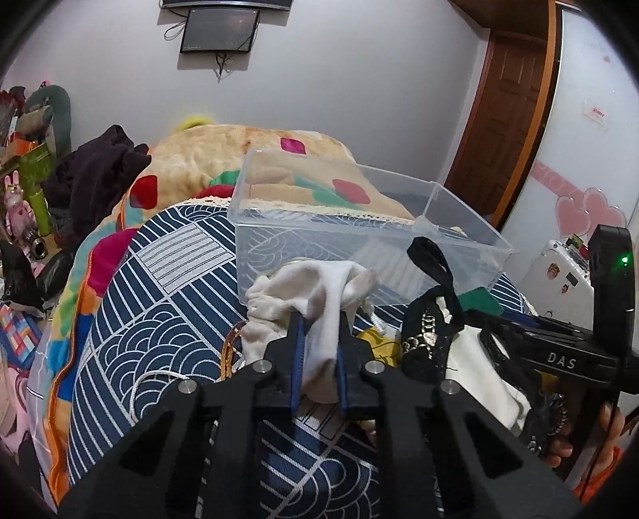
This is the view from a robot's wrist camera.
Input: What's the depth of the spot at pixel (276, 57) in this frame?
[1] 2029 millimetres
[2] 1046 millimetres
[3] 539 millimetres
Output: [2] 1046 millimetres
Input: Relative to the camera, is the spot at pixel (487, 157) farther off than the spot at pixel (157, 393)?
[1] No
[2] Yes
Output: [2] Yes
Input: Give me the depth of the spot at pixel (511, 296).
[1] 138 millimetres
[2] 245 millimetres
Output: [2] 245 millimetres
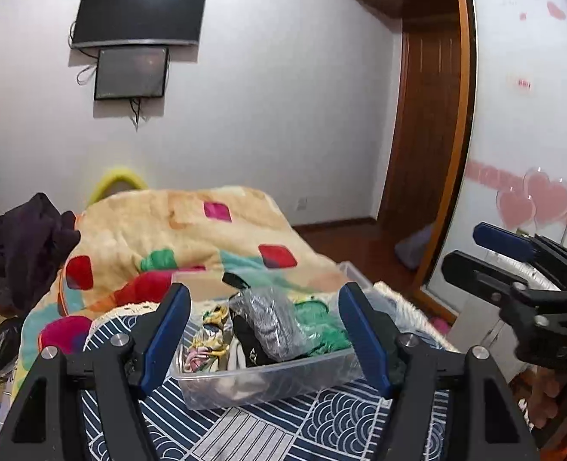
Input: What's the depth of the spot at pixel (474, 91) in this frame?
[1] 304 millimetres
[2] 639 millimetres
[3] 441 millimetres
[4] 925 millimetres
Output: [4] 925 millimetres
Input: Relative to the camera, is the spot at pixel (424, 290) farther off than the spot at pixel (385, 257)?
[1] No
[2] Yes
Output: [1] No
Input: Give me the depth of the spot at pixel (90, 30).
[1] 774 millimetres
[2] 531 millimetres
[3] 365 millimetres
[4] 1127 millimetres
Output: [1] 774 millimetres
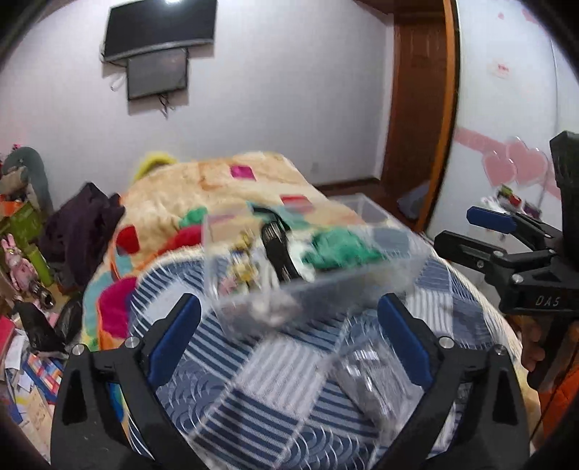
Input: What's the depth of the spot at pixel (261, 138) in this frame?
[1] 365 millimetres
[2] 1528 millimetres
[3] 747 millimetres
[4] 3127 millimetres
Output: [2] 1528 millimetres
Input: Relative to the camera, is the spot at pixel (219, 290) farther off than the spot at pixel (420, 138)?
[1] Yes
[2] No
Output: [2] No
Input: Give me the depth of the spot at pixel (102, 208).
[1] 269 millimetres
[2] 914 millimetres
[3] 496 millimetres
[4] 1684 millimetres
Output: [3] 496 millimetres
